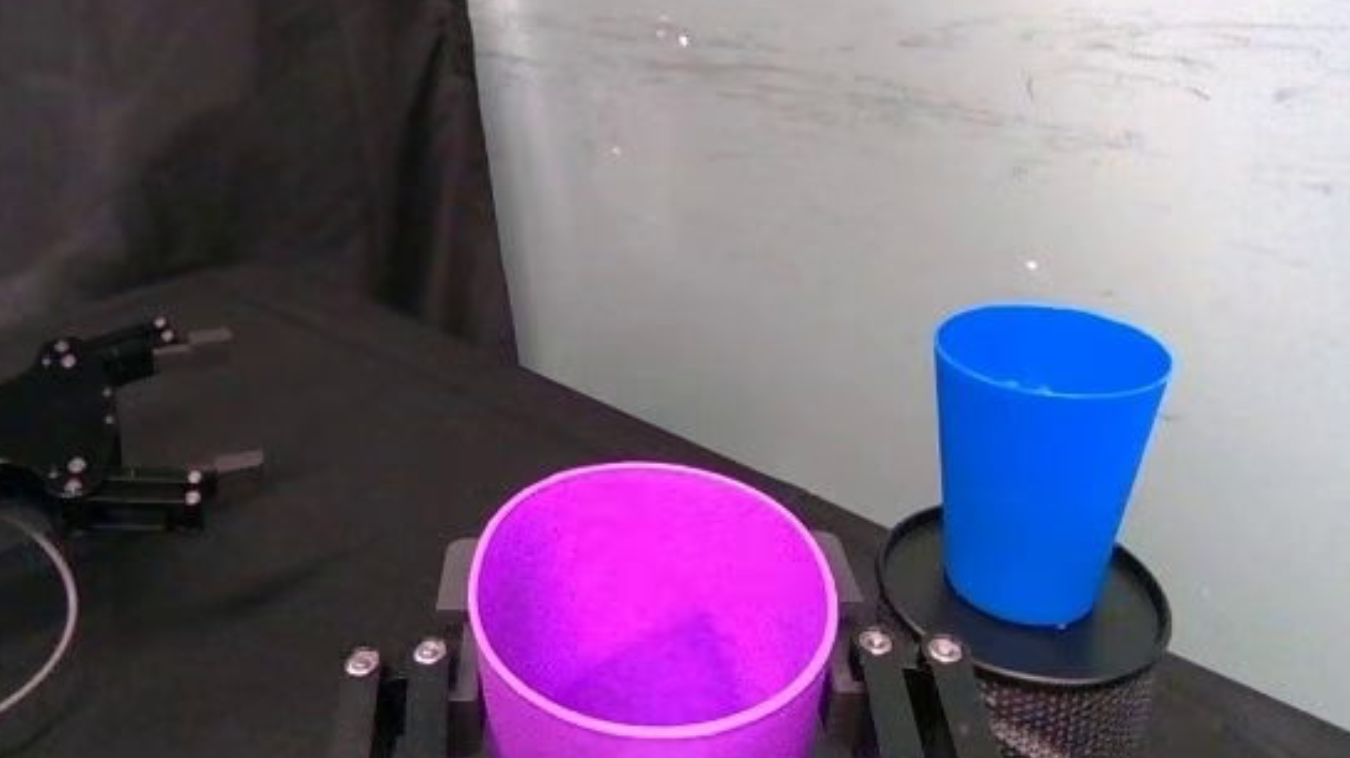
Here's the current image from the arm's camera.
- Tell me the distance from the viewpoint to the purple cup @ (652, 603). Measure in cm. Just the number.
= 16.8
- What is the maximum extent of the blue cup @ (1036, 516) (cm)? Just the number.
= 9.5
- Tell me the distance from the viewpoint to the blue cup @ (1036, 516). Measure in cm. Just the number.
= 27.1
